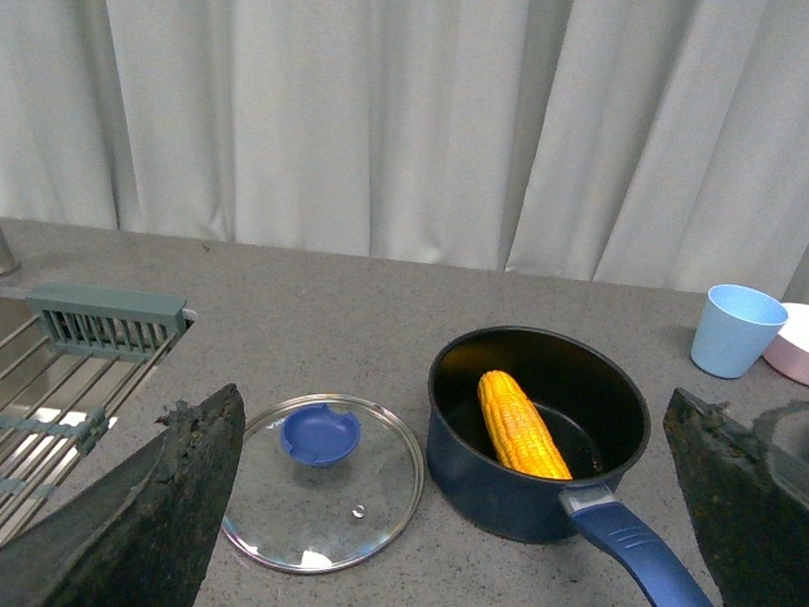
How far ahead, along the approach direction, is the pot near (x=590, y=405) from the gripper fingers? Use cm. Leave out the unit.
26.7
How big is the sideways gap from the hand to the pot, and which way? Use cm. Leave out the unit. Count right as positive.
+15.7
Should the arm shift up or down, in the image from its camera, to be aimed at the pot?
down
